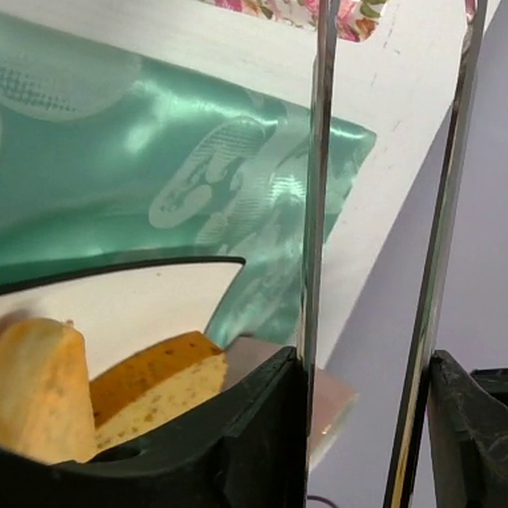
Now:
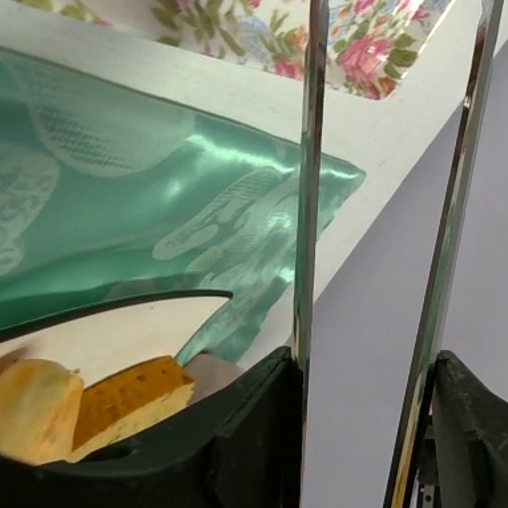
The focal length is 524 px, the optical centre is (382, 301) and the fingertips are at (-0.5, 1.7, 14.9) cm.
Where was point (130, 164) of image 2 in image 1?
[76, 106]
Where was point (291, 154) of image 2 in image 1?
[269, 104]
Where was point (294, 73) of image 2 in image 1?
[240, 6]
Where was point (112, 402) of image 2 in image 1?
[141, 375]
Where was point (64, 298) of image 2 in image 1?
[64, 263]
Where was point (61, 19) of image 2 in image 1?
out of view
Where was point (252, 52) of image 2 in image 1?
out of view
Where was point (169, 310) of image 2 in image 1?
[178, 276]
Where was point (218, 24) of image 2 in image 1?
out of view
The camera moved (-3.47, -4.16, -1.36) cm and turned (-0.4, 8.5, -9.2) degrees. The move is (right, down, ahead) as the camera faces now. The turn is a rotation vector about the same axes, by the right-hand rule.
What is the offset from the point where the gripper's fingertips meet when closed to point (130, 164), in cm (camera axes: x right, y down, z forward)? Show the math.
In image 1: (76, 106)
Lens distortion: small
Without the rotation = (76, 106) rotated by (0.4, -8.5, 9.2) degrees = (1, 24)
Shift in y = 24 - 164 = -140 px
Pixels from centre = 24 - 301 = -277 px
Depth = (focal length · move down - pixels from centre · move ahead) / shift = (524 · (-4.16) - (-277) · (-1.36)) / (-140) = (-2179.84 - 376.72) / (-140) = -2556.56 / (-140) = 18.3 cm
Right of the camera = (x - centre x) · depth / focal length = (130 - 382) · 18.3 / 524 = -8.8 cm
Down from the camera = (y - centre y) · depth / focal length = (164 - 301) · 18.3 / 524 = -4.8 cm
Offset = (right, down, depth) - fingertips = (-8.8, -4.8, 18.3) - (-0.5, 1.7, 14.9) = (-8.3, -6.5, 3.4) cm
Between the fingers? no
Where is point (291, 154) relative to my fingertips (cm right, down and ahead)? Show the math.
In image 1: (269, 104)
Lens distortion: small
Without the rotation = (269, 104) rotated by (0.4, -8.5, 9.2) degrees = (220, 69)
Shift in y = 69 - 154 = -85 px
Pixels from centre = 69 - 301 = -232 px
Depth = (focal length · move down - pixels from centre · move ahead) / shift = (524 · (-4.16) - (-232) · (-1.36)) / (-85) = (-2179.84 - 315.52) / (-85) = -2495.36 / (-85) = 29.4 cm
Right of the camera = (x - centre x) · depth / focal length = (291 - 382) · 29.4 / 524 = -5.1 cm
Down from the camera = (y - centre y) · depth / focal length = (154 - 301) · 29.4 / 524 = -8.2 cm
Offset = (right, down, depth) - fingertips = (-5.1, -8.2, 29.4) - (-0.5, 1.7, 14.9) = (-4.6, -9.9, 14.5) cm
Between the fingers? no
